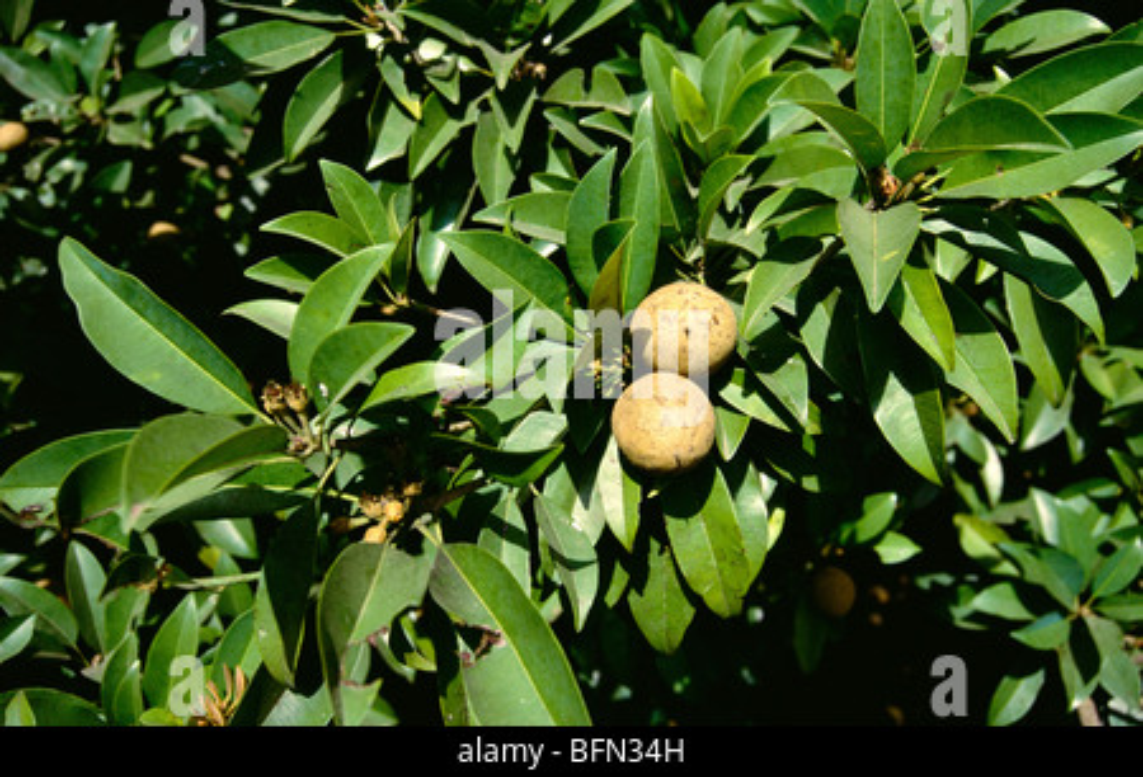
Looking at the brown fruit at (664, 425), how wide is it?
5.0 cm.
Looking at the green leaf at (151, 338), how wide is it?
3.9 cm.
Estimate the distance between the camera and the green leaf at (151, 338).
45.6 cm.
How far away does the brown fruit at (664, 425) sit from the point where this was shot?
46.0 cm.
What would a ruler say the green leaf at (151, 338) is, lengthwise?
11.7 cm.
